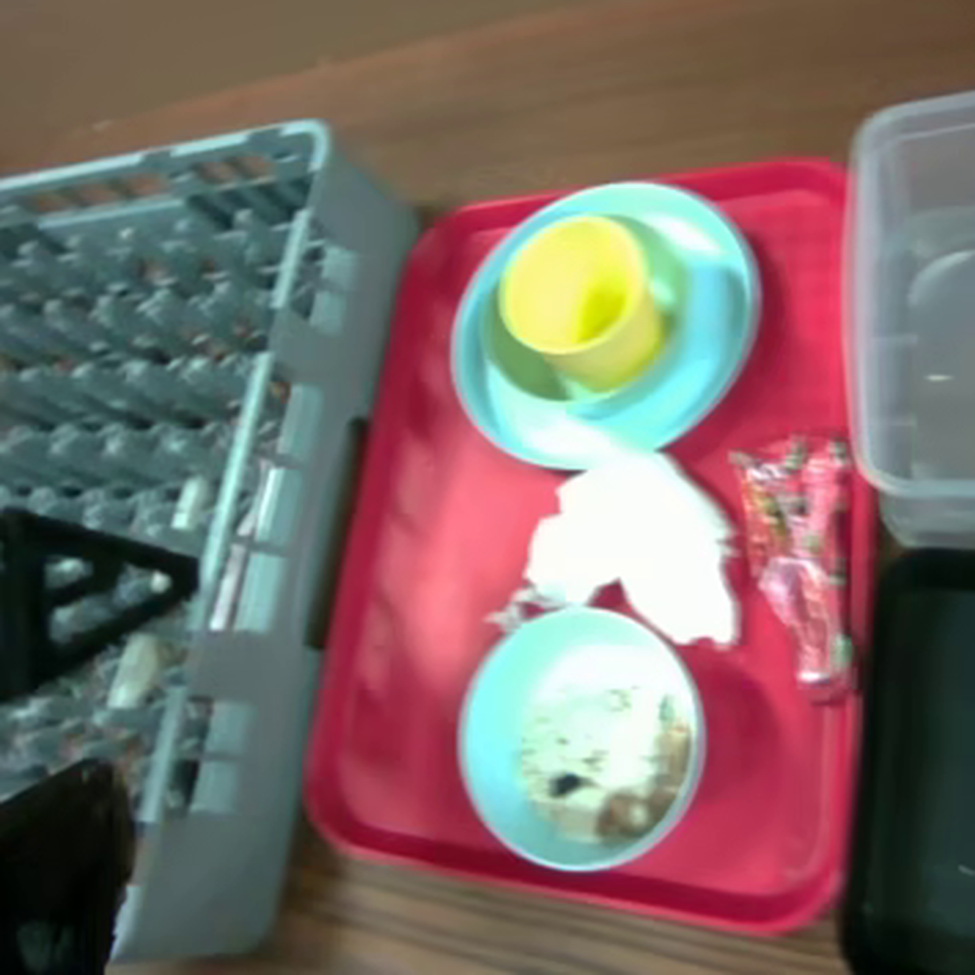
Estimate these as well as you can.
**Is less or more of the red snack wrapper found on the photo's left half than on its right half?
A. less B. more**
A

**If the robot turned its wrist camera as little as possible so that the red snack wrapper just slipped out of view, would it turn left or right?
A. left B. right**
A

